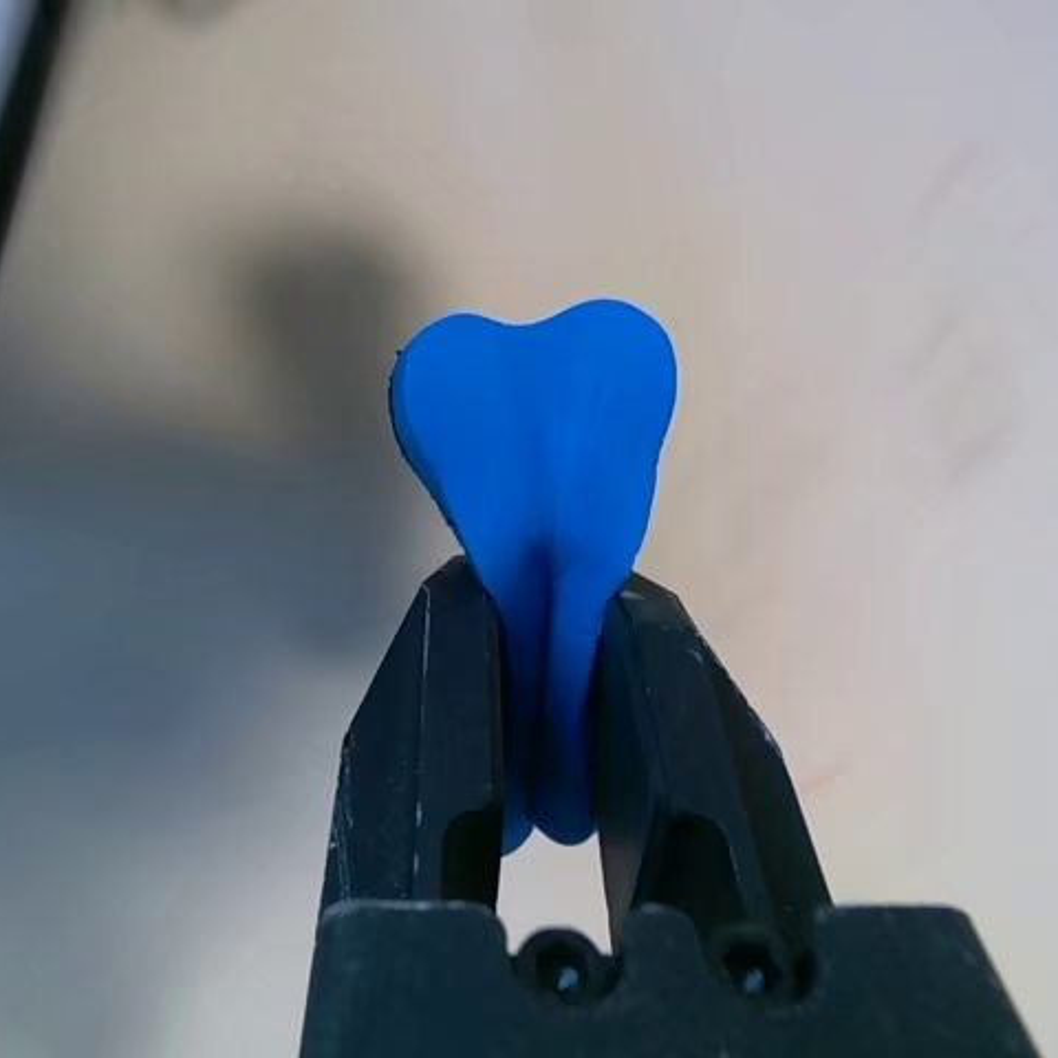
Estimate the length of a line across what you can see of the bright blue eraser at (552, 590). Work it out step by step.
Actual size ≈ 6.5 cm
Edges: (526, 325), (578, 840)
Size in pixels = sqrt((578 - 526)^2 + (840 - 325)^2) = 518 px
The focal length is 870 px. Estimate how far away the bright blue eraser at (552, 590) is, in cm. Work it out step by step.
Distance = focal length * actual size / size in pixels = 870 * 6.5 / 518 = 10.9 cm
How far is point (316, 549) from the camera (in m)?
0.14
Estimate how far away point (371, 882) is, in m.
0.07
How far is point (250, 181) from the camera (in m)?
0.13
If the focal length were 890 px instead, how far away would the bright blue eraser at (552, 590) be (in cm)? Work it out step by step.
Distance = focal length * actual size / size in pixels = 890 * 6.5 / 518 = 11.2 cm
